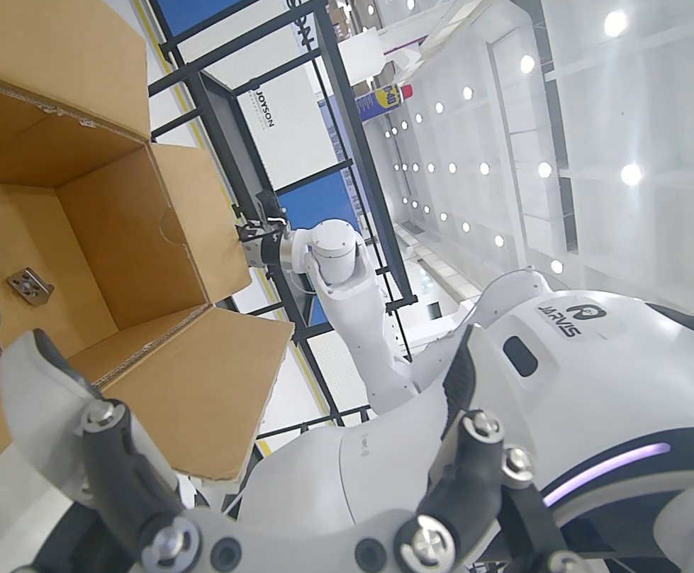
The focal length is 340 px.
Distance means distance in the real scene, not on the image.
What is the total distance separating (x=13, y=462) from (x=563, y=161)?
5.89 meters

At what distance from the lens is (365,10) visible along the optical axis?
5163mm

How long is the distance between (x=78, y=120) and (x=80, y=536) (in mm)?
389

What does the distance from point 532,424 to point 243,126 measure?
120.1 cm

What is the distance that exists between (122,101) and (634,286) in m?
5.64

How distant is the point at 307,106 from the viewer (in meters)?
2.97

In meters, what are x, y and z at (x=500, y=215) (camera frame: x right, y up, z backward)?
(2.482, 1.152, -5.921)

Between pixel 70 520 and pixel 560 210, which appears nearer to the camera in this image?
pixel 70 520

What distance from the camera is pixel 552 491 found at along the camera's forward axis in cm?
31.0

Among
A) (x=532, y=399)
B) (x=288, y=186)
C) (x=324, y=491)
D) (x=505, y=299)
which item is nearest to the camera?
(x=532, y=399)

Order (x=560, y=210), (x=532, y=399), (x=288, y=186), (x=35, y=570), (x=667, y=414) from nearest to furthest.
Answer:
(x=35, y=570)
(x=667, y=414)
(x=532, y=399)
(x=288, y=186)
(x=560, y=210)

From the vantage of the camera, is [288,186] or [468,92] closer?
[288,186]

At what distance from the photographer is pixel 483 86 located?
5.30 metres

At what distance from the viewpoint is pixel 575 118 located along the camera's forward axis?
4.53 meters

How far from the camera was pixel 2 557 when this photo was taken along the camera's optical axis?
0.731ft

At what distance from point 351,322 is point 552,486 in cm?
36.0

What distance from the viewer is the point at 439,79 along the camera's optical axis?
5952 mm

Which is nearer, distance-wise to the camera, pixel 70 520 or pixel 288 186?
pixel 70 520

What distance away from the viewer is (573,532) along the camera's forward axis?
1.052 ft

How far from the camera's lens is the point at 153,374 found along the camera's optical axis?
10.28 inches

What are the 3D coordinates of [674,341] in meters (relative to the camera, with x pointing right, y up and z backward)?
(0.298, -0.049, -0.322)

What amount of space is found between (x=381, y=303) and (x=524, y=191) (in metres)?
5.65

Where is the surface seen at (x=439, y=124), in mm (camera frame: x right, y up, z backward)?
(1588, 2807, -6291)
